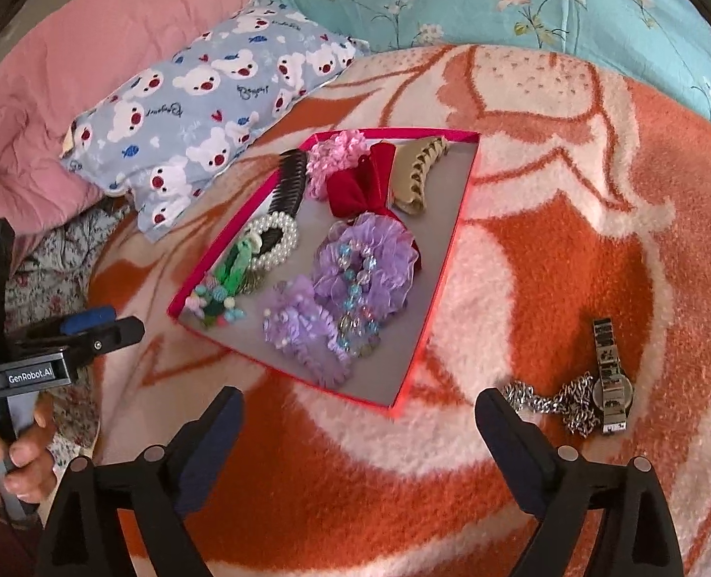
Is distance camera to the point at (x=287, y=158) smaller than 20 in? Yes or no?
Yes
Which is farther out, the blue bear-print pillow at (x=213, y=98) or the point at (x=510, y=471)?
blue bear-print pillow at (x=213, y=98)
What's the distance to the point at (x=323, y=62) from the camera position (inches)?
18.5
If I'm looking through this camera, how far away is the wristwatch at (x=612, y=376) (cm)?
13.4
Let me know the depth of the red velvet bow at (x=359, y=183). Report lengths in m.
0.258
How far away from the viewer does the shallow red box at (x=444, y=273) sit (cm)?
18.2
